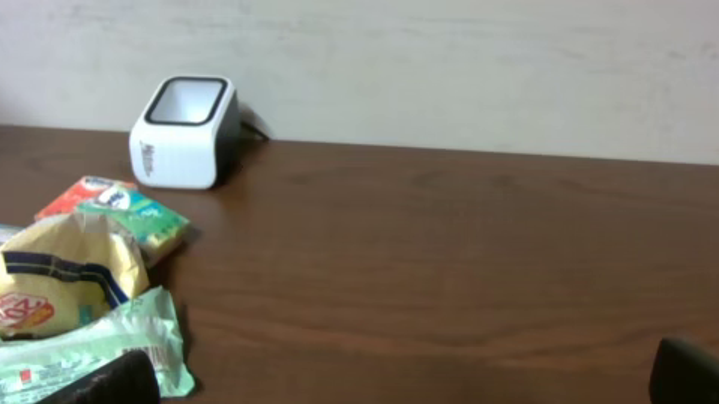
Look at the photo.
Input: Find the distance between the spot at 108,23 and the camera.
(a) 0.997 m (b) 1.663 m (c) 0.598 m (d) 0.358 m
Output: c
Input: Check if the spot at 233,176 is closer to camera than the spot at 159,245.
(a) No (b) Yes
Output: a
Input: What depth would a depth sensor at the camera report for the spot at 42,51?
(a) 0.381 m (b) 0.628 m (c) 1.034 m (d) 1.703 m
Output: b
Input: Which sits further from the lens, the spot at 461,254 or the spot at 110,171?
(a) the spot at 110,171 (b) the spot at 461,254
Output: a
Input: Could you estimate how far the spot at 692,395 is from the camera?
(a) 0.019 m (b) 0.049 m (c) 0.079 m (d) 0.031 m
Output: c
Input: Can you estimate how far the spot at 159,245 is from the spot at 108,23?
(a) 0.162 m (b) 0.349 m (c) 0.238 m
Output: b
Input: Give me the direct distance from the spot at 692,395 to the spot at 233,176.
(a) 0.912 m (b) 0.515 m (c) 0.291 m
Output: b
